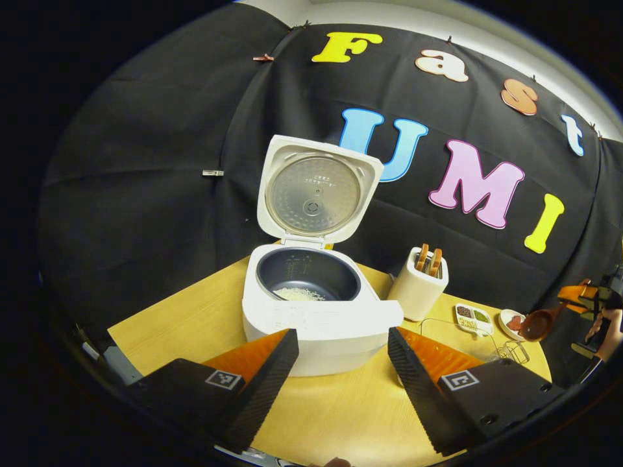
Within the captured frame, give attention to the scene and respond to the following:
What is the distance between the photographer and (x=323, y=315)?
236mm

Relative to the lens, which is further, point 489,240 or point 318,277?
point 489,240

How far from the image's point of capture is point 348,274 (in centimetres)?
41.5

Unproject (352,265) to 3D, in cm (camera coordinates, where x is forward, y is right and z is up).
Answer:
(44.3, 8.9, -8.0)

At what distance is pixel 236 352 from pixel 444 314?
643mm

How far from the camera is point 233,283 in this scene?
1.736ft

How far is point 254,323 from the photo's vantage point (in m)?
0.209

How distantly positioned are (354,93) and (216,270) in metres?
1.132

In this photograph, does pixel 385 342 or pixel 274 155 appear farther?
pixel 274 155

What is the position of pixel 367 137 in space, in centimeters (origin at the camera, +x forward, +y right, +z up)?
(66.2, 19.2, 39.9)

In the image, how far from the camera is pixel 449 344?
1.250ft

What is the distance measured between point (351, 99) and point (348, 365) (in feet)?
2.978

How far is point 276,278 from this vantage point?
17.86 inches

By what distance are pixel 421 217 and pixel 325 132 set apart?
20.31 inches

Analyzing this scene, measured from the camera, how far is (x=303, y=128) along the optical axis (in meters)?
0.730

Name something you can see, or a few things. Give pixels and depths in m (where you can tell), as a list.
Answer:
- white toaster [418, 288]: 0.438 m
- saucer [511, 322]
- white rice cooker [319, 323]: 0.224 m
- little rice [300, 293]: 0.465 m
- small divided dish [472, 318]: 0.468 m
- clear glass container [496, 347]

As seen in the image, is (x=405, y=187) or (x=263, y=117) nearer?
(x=405, y=187)

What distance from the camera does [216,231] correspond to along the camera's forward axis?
94.2 centimetres
